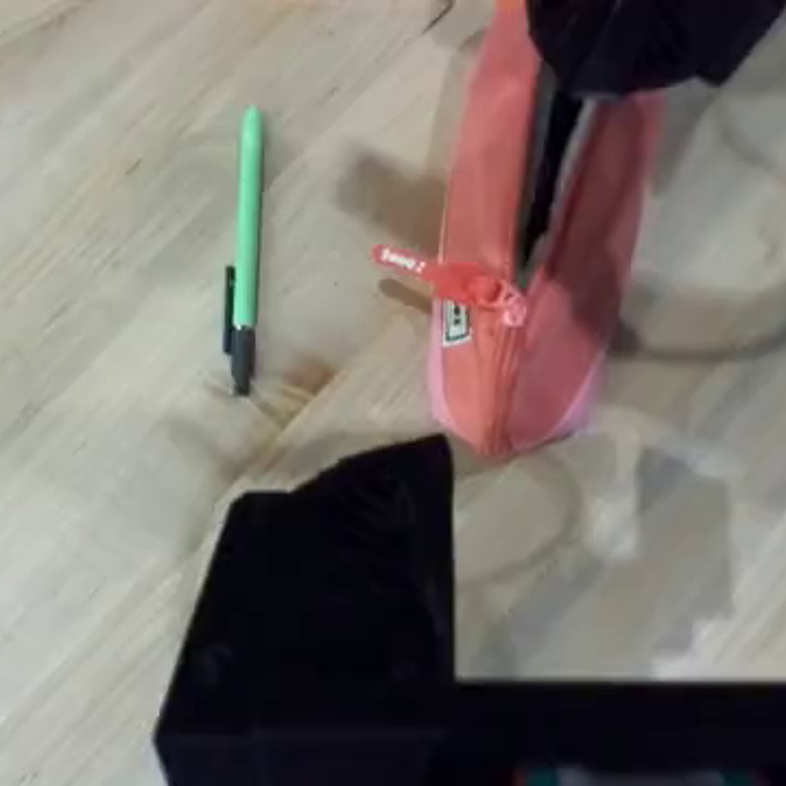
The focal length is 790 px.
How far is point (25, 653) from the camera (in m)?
0.36
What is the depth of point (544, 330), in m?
0.31
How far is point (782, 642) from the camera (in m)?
0.38
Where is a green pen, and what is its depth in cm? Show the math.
Pixel: (241, 284)
Edges: (237, 394), (250, 108)
Size in the image = √((250 - 237)² + (394 - 108)²) = 286 px
Real size ≈ 14.4 cm
Distance from the camera = focal length · real size / size in the image = 790 · 14.4 / 286 = 39.8 cm
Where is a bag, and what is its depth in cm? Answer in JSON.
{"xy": [527, 295], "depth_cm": 31.0}
